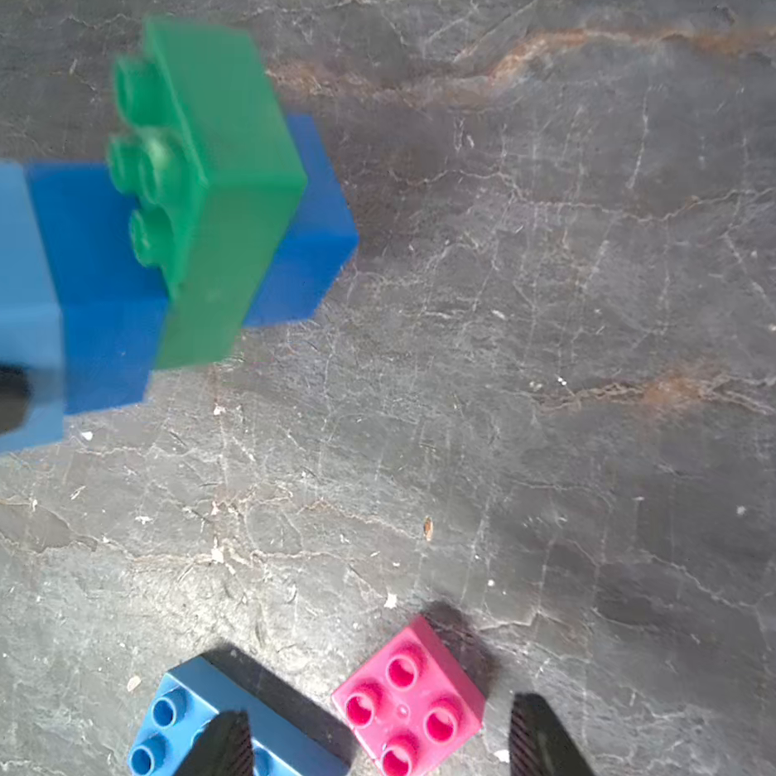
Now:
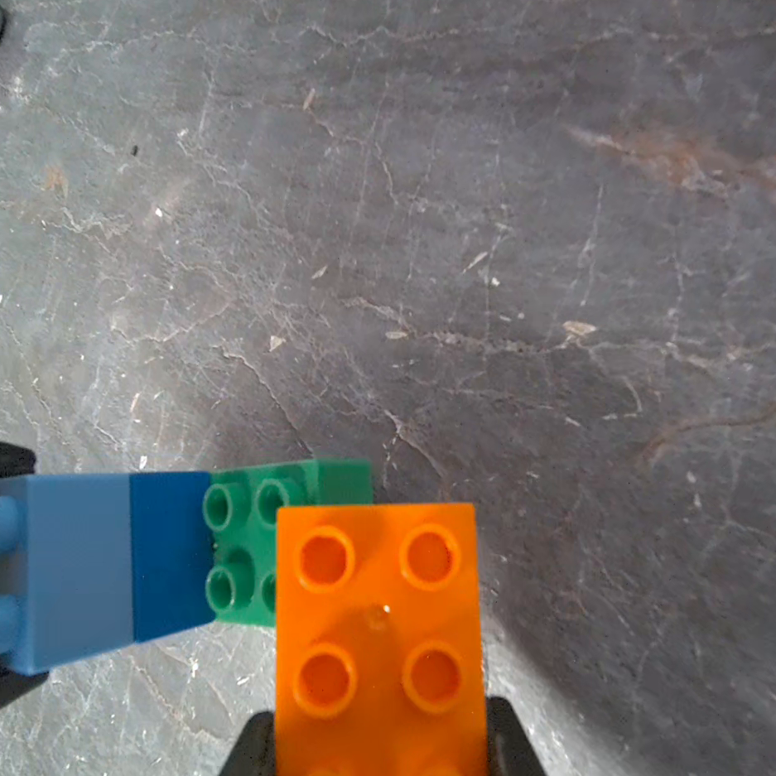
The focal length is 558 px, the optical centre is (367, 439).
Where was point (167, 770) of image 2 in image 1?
[20, 595]
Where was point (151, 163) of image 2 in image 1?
out of view
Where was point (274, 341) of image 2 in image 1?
hidden
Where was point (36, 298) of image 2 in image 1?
out of view
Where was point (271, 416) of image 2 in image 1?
hidden
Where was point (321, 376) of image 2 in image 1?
hidden
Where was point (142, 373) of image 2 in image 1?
out of view
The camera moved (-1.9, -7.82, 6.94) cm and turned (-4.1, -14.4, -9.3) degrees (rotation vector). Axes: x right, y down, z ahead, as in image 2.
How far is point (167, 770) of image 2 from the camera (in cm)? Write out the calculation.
In image 1: (20, 595)
Lens distortion: small, but non-square pixels can throw off triangulation
Depth ≈ 18.2 cm
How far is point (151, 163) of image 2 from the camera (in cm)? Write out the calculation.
In image 1: out of view, so can't triangulate
Depth ≈ 21.1 cm
